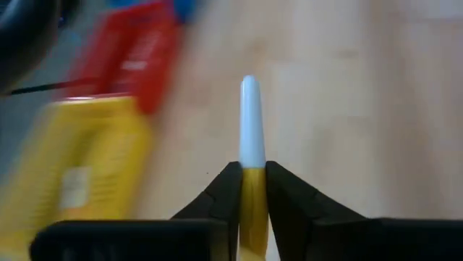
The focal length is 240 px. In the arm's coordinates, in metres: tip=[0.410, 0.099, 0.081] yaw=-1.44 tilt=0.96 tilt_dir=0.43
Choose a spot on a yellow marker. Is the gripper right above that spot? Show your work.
Yellow marker: pixel (252, 145)
Going straight down, the gripper lands at: (254, 173)
Gap right in the picture: about 0.003 m
Gap up in the picture: about 0.009 m
Picture right, in the arm's axes = (cos(yaw), sin(yaw)) = (cos(-1.44), sin(-1.44)) = (0.130, -0.991)
Picture up, in the arm's axes = (-sin(yaw), cos(yaw)) = (0.991, 0.130)
Move = gap right * picture right + gap up * picture up = 0.003 * (0.130, -0.991) + 0.009 * (0.991, 0.130) = (0.009, -0.002) m
New position = tip + move = (0.410, 0.099) + (0.009, -0.002) = (0.419, 0.097) m
Length of the move = sqrt(0.009^2 + (-0.002)^2) = 0.009 m
Lined up (within 0.02 m)? 0.009 < 0.02, so yes
